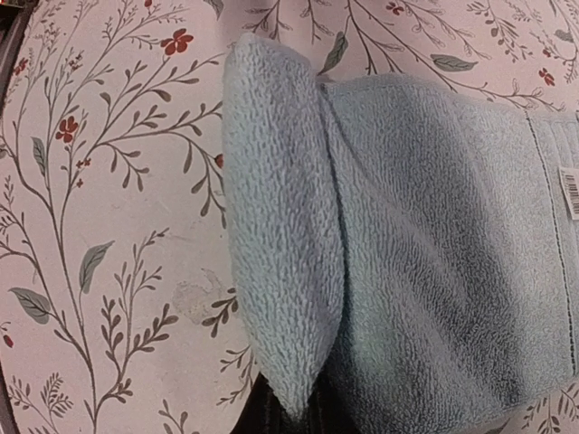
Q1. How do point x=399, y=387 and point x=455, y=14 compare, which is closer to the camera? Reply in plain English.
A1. Point x=399, y=387 is in front.

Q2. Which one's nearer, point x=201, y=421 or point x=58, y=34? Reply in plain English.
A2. Point x=201, y=421 is closer to the camera.

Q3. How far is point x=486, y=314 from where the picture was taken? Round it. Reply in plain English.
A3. 11 cm or so.

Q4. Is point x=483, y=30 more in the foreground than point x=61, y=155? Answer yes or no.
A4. No.

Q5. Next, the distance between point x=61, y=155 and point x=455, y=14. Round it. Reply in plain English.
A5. About 26 cm apart.

